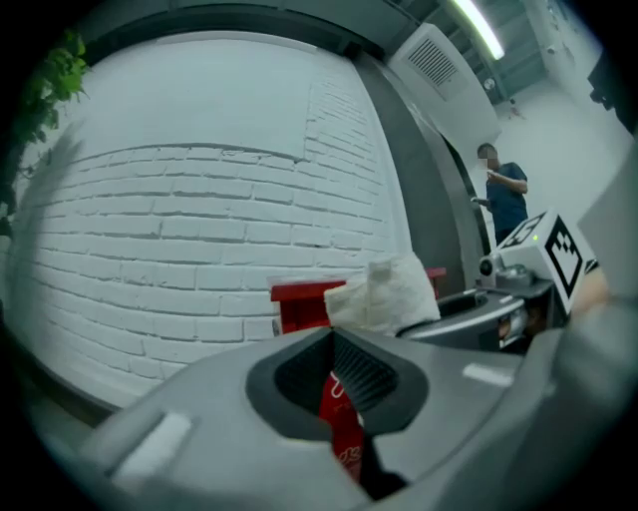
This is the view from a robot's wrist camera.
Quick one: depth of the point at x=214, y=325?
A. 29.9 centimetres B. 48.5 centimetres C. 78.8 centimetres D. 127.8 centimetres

A. 29.9 centimetres

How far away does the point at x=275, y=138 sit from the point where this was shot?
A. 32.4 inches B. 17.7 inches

B. 17.7 inches

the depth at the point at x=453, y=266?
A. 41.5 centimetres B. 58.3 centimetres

A. 41.5 centimetres

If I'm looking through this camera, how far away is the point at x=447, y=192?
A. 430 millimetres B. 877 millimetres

A. 430 millimetres

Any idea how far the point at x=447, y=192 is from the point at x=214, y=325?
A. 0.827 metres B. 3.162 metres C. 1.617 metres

A. 0.827 metres

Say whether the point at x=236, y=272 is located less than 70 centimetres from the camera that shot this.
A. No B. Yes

B. Yes

